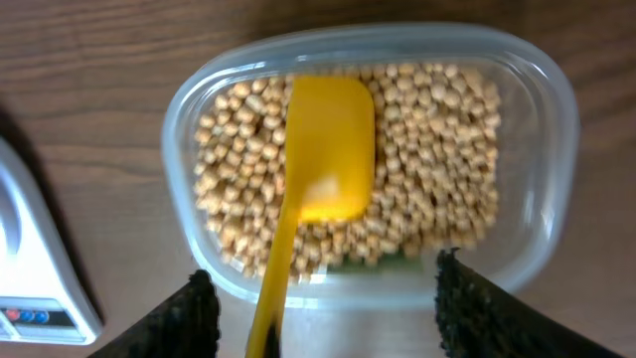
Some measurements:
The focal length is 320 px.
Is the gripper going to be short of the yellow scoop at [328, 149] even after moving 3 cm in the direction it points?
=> Yep.
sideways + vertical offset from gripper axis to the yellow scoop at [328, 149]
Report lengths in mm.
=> Aligning the claw with the yellow scoop at [328, 149] in the tool frame takes 5 mm to the right and 28 mm up.
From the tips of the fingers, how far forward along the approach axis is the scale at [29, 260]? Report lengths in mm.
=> Something like 118 mm.
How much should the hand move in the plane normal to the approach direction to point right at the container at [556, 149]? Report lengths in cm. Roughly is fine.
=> To line the gripper up with the container at [556, 149] in its own frame, it should move 9 cm to the right and 3 cm up.
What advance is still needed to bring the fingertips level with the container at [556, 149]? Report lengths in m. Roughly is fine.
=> Approximately 0.04 m.
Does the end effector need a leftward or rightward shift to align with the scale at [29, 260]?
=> Left, that's it.
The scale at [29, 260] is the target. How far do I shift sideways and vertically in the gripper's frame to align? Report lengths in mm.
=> The sideways and vertical offset from the gripper's axis to the scale at [29, 260] is 214 mm to the left and 84 mm down.
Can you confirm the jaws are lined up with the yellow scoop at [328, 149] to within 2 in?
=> Yep.
